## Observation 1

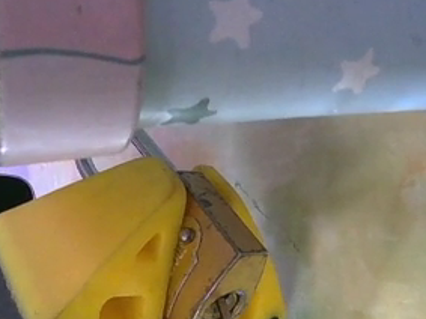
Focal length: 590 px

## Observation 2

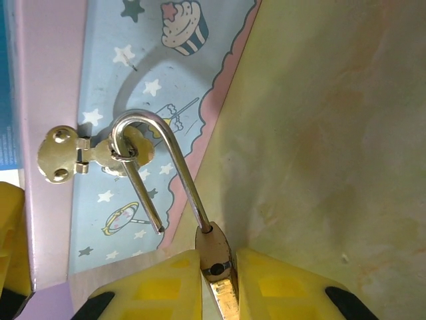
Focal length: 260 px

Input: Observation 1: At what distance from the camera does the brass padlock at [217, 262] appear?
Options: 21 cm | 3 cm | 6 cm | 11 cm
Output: 11 cm
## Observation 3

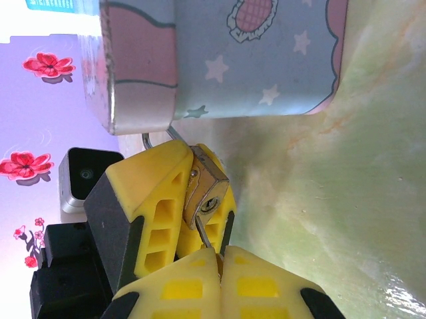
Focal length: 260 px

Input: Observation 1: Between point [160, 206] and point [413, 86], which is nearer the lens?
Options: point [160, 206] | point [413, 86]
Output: point [413, 86]
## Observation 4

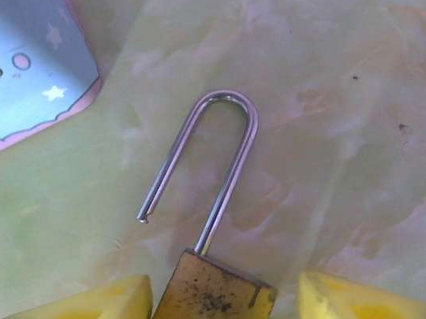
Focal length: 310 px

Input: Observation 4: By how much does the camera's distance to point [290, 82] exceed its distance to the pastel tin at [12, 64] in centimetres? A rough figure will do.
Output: 3 cm
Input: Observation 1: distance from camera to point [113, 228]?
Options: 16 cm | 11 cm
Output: 11 cm
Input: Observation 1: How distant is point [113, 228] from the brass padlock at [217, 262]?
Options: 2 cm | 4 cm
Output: 2 cm
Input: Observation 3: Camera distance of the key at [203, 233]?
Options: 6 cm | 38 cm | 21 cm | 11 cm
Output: 11 cm
